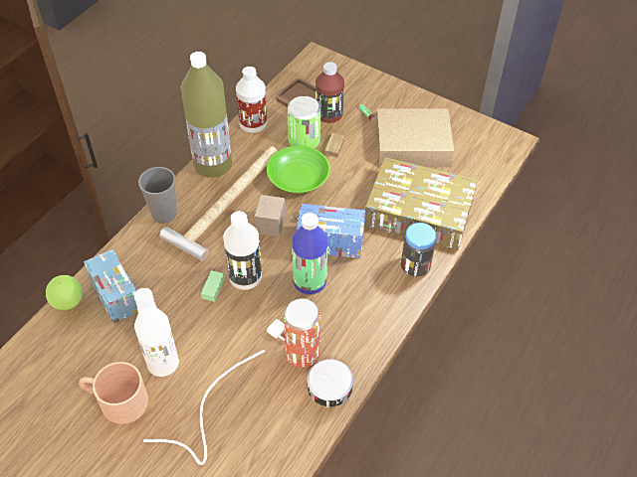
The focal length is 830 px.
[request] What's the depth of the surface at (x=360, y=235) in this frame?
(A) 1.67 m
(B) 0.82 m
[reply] (A) 1.67 m
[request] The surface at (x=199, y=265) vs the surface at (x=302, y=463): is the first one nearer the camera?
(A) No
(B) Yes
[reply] (A) No
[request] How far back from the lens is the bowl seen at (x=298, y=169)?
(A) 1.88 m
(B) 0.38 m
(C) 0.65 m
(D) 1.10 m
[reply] (A) 1.88 m
